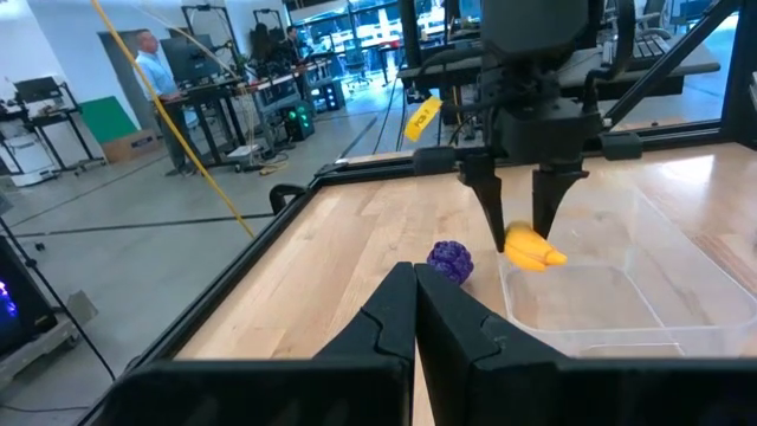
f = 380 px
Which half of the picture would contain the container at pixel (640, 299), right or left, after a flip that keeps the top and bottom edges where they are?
left
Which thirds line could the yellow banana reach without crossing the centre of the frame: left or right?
right
